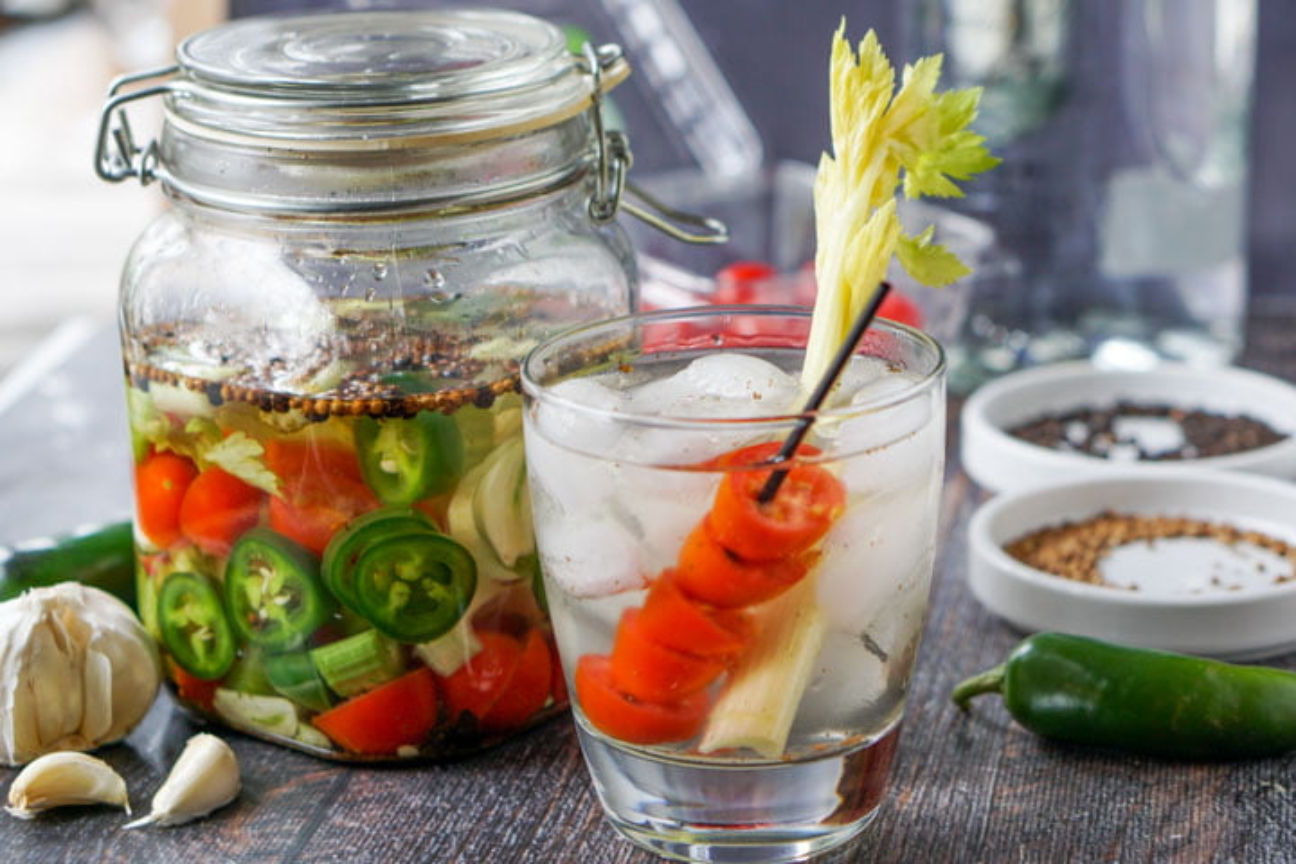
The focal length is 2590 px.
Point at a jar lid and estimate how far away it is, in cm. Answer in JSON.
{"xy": [384, 78], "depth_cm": 56.9}
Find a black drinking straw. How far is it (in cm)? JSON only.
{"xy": [821, 393], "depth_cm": 52.4}
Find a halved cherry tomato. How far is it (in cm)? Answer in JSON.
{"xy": [774, 515], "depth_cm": 52.0}
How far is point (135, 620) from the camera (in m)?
0.620
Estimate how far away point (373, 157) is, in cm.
57.7
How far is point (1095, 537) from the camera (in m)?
0.697
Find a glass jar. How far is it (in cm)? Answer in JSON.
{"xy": [357, 362], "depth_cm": 57.9}
